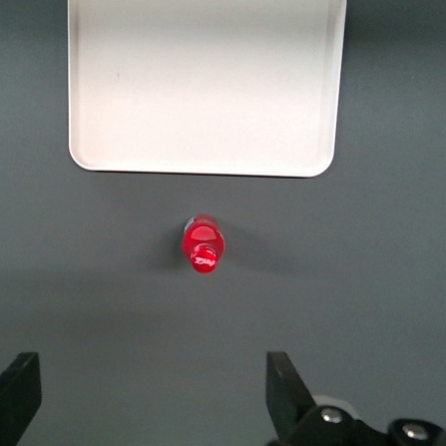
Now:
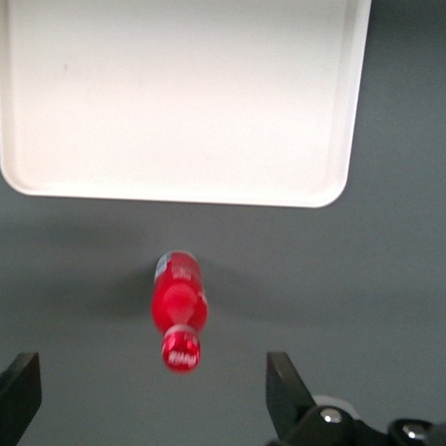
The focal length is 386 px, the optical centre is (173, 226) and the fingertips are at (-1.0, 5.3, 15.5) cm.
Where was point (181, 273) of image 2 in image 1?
[204, 221]
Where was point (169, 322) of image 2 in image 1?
[195, 243]
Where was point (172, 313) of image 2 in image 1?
[198, 237]
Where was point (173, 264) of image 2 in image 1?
[198, 219]
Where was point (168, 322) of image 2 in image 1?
[195, 244]
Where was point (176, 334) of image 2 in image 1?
[200, 246]
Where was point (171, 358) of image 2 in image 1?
[196, 261]
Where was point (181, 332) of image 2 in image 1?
[204, 245]
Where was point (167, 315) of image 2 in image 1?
[194, 241]
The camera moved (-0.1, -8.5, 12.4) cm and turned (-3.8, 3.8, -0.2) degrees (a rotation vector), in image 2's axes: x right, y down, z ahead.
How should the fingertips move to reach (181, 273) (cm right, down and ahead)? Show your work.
Match in image 1: (204, 221)
Lens distortion: small
Without the rotation = (204, 221) rotated by (3.8, -3.8, 0.2) degrees = (178, 195)
Parallax in y = 195 − 273 = -78 px
Pixels from centre = 195 − 226 = -31 px
Depth = (focal length × move down − pixels from centre × move ahead) ÷ parallax = (386 × (-8.5) − (-31) × 12.4) ÷ (-78) = (-3281 − (-384.4)) ÷ (-78) = -2896.6 ÷ (-78) = 37.1 cm
Right of the camera = (x − centre x) × depth ÷ focal length = (181 − 173) × 37.1 ÷ 386 = 0.8 cm
Down from the camera = (y − centre y) × depth ÷ focal length = (273 − 226) × 37.1 ÷ 386 = 4.5 cm
Offset = (right, down, depth) − fingertips = (0.8, 4.5, 37.1) − (-1.0, 5.3, 15.5) = (1.8, -0.8, 21.6) cm
Between the fingers? no
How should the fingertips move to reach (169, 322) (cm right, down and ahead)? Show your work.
Match in image 1: (195, 243)
Lens distortion: small
Without the rotation = (195, 243) rotated by (3.8, -3.8, 0.2) degrees = (169, 217)
Parallax in y = 217 − 322 = -105 px
Pixels from centre = 217 − 226 = -9 px
Depth = (focal length × move down − pixels from centre × move ahead) ÷ parallax = (386 × (-8.5) − (-9) × 12.4) ÷ (-105) = (-3281 − (-111.6)) ÷ (-105) = -3169.4 ÷ (-105) = 30.2 cm
Right of the camera = (x − centre x) × depth ÷ focal length = (169 − 173) × 30.2 ÷ 386 = -0.3 cm
Down from the camera = (y − centre y) × depth ÷ focal length = (322 − 226) × 30.2 ÷ 386 = 7.5 cm
Offset = (right, down, depth) − fingertips = (-0.3, 7.5, 30.2) − (-1.0, 5.3, 15.5) = (0.7, 2.2, 14.7) cm
Between the fingers? no
